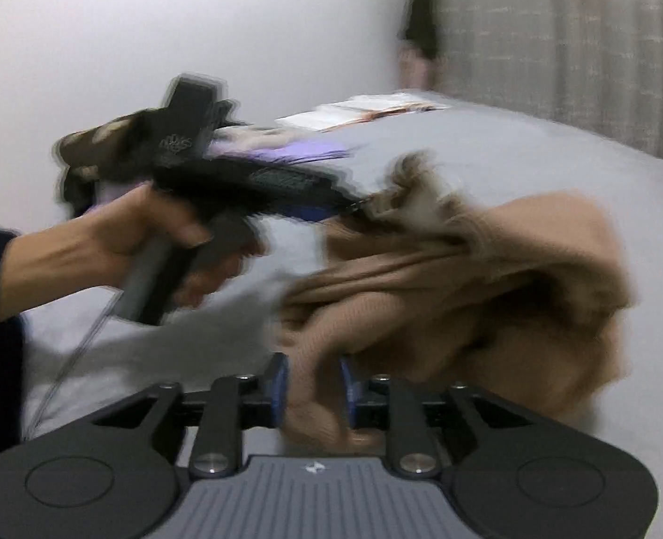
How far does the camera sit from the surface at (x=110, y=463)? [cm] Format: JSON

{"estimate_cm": 5}

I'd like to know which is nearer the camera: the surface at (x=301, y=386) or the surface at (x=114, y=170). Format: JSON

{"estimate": "surface at (x=301, y=386)"}

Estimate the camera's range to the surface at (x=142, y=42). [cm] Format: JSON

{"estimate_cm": 122}

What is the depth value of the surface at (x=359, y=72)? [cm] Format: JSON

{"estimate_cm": 210}

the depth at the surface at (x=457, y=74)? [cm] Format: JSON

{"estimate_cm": 225}

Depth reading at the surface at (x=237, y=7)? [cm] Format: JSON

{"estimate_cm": 142}

